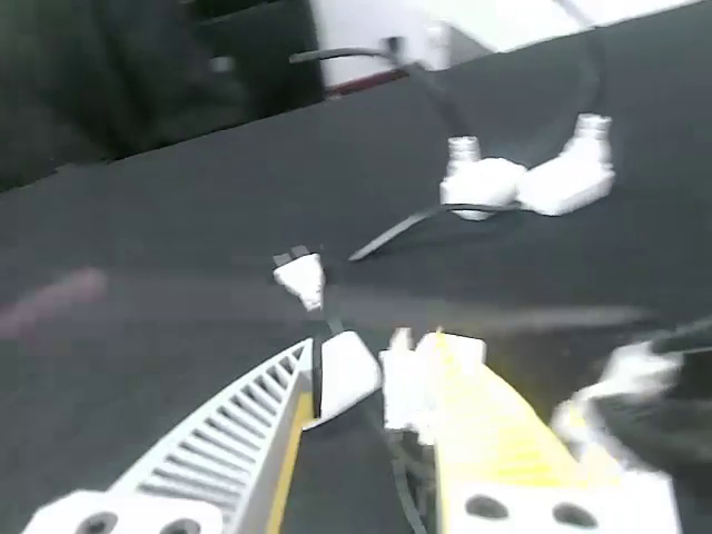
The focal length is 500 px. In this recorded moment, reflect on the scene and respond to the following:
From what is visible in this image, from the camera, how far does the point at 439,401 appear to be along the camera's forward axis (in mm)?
105

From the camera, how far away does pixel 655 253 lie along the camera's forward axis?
1.009 ft

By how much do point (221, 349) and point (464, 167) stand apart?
0.19 m

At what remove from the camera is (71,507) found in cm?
7.1

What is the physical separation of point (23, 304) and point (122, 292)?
0.228 ft

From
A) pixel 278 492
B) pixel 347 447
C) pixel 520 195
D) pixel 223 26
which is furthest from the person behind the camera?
pixel 223 26

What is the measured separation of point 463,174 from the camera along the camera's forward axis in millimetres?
326

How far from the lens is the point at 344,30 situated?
1.43 metres

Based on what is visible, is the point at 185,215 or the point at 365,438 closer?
the point at 365,438

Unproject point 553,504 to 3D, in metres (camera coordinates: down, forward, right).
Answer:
(0.035, 0.074, 0.030)

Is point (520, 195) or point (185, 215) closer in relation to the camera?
point (520, 195)

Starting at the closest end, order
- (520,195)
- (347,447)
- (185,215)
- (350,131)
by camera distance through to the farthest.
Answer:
(347,447)
(520,195)
(185,215)
(350,131)

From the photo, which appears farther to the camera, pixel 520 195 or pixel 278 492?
pixel 520 195

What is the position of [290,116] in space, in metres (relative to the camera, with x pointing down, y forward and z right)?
(-0.130, 0.455, -0.048)

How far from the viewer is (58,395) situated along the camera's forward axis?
293 millimetres

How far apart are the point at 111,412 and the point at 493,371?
21.0cm

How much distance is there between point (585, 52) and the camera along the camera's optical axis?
0.46 metres

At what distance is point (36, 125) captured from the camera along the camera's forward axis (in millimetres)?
465

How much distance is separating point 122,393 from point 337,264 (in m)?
0.15

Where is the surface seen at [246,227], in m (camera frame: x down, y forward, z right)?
(-0.024, 0.366, -0.071)

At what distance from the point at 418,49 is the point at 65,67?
3.738 ft

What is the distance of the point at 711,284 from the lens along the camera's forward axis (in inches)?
11.36

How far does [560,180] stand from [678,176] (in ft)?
0.29
